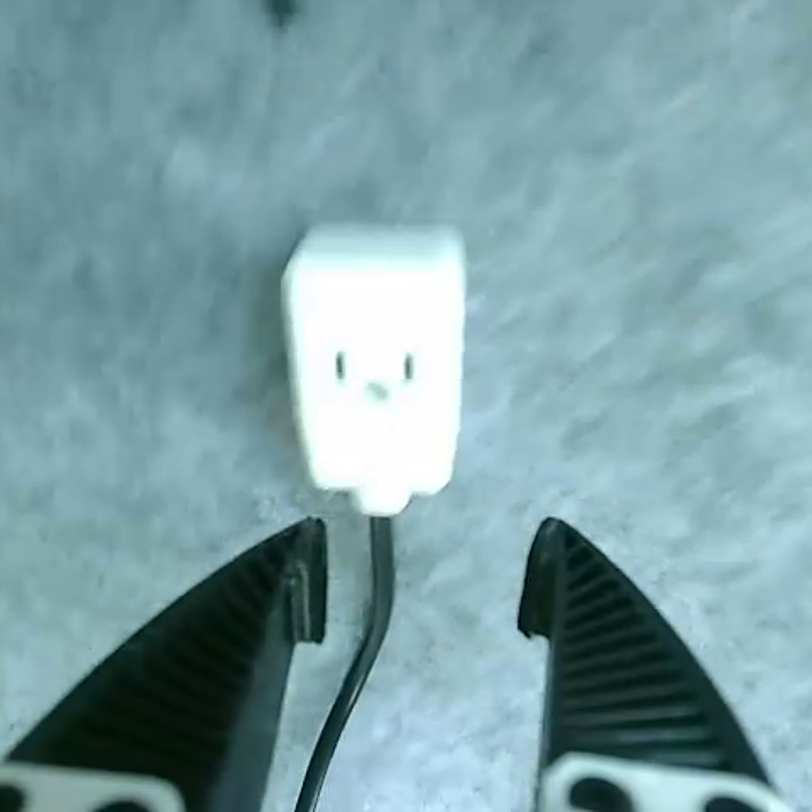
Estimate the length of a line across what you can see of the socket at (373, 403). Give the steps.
True size ≈ 5.6 cm
Edge pixels: (373, 227), (373, 515)
Size in the image = 515 − 227 = 288 px
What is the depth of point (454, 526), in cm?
17.5
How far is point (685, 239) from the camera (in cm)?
13.9
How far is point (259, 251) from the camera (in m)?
0.141
